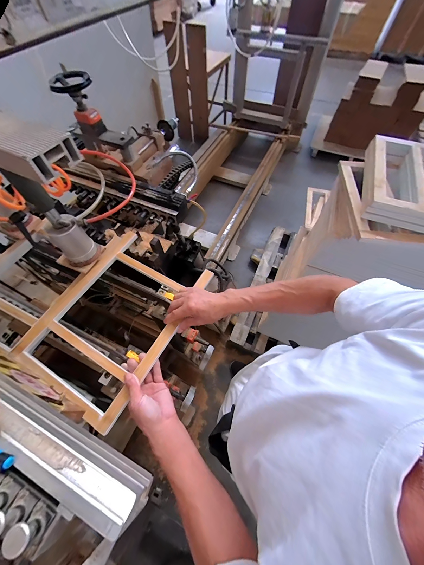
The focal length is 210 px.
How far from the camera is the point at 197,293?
47.3 cm

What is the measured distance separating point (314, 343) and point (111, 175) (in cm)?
140.7

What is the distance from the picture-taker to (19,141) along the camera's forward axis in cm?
27.6

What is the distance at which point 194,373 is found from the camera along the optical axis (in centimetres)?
141.5

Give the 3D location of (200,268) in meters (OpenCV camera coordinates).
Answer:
(-0.063, -0.077, 1.213)

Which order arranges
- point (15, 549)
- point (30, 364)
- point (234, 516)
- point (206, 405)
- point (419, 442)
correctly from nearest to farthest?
1. point (419, 442)
2. point (15, 549)
3. point (234, 516)
4. point (30, 364)
5. point (206, 405)

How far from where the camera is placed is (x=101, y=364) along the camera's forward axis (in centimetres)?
45.2

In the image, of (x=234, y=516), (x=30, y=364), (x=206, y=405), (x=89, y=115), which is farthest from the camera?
(x=206, y=405)

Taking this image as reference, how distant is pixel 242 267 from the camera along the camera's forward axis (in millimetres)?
1870

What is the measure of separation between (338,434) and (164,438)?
1.009 ft

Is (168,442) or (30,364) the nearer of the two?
(168,442)

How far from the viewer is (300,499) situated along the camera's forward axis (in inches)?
7.23

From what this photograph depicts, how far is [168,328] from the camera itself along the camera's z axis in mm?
489

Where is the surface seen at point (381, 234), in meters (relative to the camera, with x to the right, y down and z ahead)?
(0.361, -0.102, 0.457)

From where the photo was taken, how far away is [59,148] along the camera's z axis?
28.5 centimetres

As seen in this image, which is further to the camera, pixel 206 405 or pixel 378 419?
pixel 206 405

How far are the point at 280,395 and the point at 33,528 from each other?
26.7cm

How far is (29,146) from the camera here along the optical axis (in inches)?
10.59

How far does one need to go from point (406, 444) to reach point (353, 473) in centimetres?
4.4

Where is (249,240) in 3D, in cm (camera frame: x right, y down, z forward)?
(35.6, -39.6, 201.9)

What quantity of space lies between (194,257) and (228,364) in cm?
80.1

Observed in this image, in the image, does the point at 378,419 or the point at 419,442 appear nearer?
the point at 419,442

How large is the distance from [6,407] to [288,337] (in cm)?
140.2
